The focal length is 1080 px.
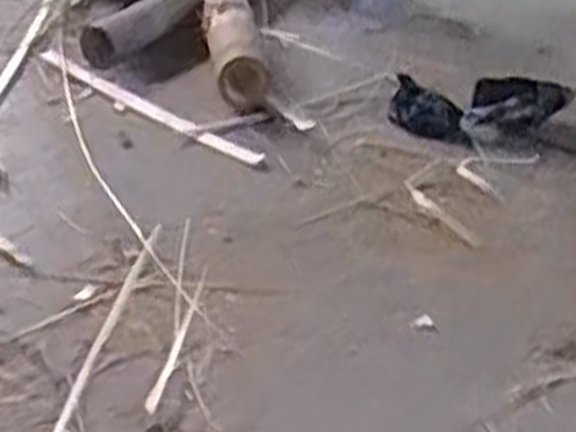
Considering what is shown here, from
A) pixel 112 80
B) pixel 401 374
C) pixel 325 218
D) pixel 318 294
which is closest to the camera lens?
pixel 401 374

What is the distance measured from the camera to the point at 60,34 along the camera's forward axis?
5.331ft

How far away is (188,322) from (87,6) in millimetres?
797

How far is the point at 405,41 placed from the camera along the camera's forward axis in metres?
1.694

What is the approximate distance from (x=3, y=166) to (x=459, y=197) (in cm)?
55.2

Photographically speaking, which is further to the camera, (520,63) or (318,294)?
(520,63)

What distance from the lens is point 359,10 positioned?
1803 mm

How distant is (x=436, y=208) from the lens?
50.75 inches

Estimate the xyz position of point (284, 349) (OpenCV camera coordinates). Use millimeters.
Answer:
(-3, 128, 1038)

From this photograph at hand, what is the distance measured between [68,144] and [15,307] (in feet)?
1.072

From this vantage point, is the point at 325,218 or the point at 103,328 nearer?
the point at 103,328

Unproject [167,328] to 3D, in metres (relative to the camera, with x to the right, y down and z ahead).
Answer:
(-0.117, 0.109, 1.048)

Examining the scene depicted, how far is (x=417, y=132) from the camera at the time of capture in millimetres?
1449

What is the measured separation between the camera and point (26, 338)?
1023 mm

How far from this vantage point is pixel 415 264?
1.177 metres

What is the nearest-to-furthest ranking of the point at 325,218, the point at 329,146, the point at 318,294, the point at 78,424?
the point at 78,424
the point at 318,294
the point at 325,218
the point at 329,146

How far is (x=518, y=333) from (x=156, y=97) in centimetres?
69.0

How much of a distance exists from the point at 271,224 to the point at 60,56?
538mm

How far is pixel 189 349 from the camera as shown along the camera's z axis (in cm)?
102.4

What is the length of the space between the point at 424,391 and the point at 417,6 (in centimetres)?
98.4

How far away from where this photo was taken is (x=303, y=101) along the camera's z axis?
1.485m

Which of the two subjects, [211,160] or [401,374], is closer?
[401,374]

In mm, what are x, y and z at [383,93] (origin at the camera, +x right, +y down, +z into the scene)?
(133, -171, 1509)
